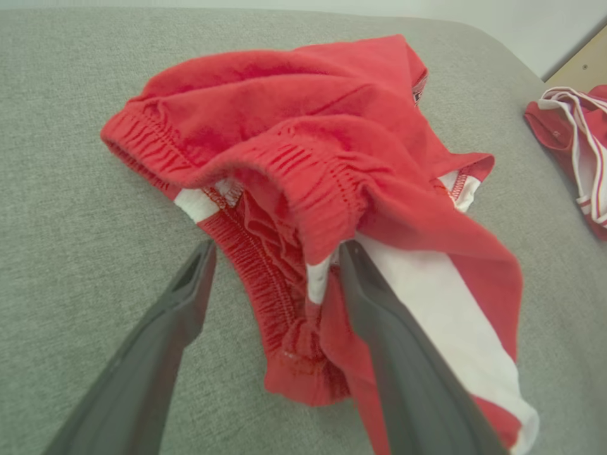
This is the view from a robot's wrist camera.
Answer this for the image: the spot at (537, 124) closer to the camera than the spot at (122, 256)? Yes or no? no
depth check: the spot at (277, 155) vs the spot at (251, 392), which is farther
Use a full sentence. Of the two, the spot at (277, 155) and the spot at (251, 392), the farther is the spot at (251, 392).
Which is closer to where the photo was taken from, the spot at (235, 356) or the spot at (523, 155)? Use a full sentence. Of the spot at (235, 356) and the spot at (523, 155), the lower depth value goes to the spot at (235, 356).
Between the spot at (251, 392) and the spot at (523, 155), how far is it (cm)? Use a full sentence. The segment joining the spot at (523, 155) and the spot at (251, 392) has a length of 31.6 centimetres.
How far is the spot at (468, 18) from where the picture was taken (cm)? Use a full sentence. Looking through the camera, the spot at (468, 18) is about 67.4 centimetres away.
